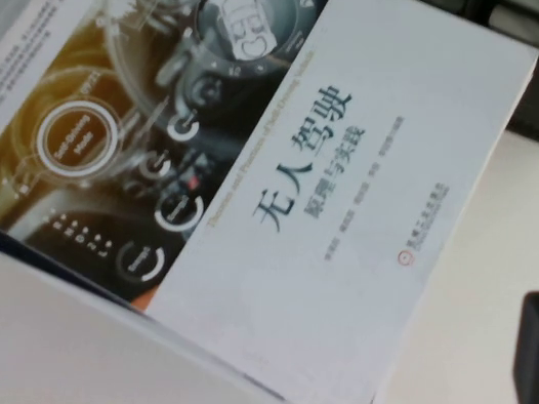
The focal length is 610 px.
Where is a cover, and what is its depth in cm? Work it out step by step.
Location: (245, 136)
Edges: (12, 30), (444, 241)
Apparent size = √((444 - 12)² + (241 - 30)²) = 481 px
True size ≈ 23.7 cm
Depth = focal length · true size / apparent size = 610 · 23.7 / 481 = 30.1 cm
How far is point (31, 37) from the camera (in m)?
0.31
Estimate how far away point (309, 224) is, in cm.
27.6
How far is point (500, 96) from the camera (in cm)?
28.7
